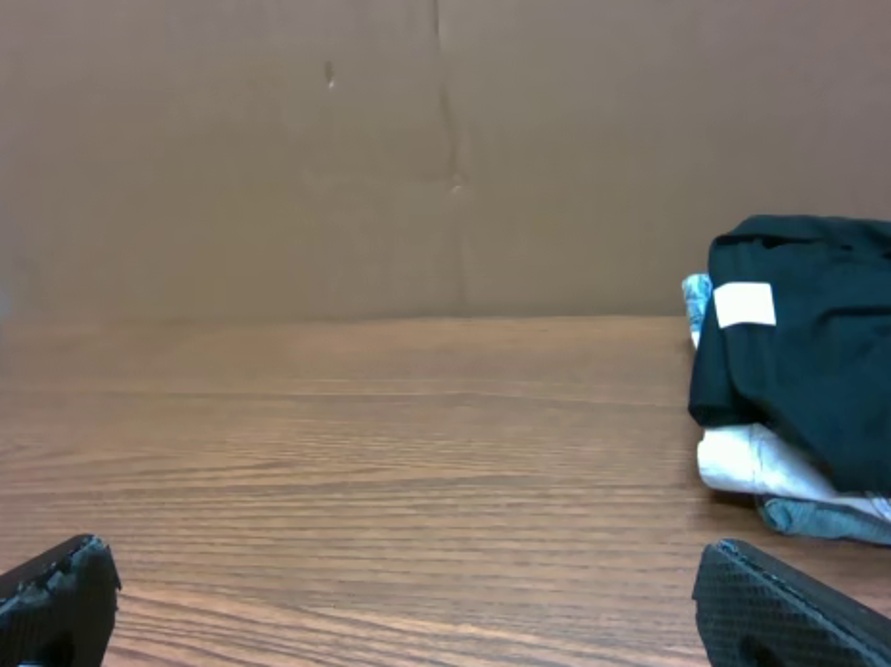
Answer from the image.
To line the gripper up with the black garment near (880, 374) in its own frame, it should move 23 cm to the right and 7 cm down.
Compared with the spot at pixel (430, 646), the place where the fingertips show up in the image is higher.
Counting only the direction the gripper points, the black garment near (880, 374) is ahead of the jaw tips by 19 cm.
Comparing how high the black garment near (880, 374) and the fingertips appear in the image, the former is higher.
